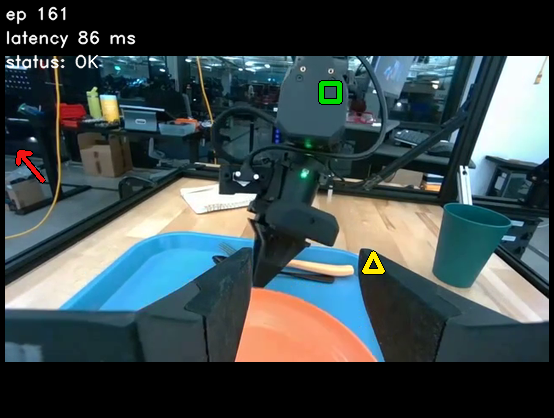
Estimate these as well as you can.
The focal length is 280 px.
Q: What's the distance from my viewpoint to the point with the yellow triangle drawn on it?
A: 0.09 metres
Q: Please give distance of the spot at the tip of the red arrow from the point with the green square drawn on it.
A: 3.83 metres
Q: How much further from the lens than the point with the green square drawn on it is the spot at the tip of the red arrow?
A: 2.61 metres
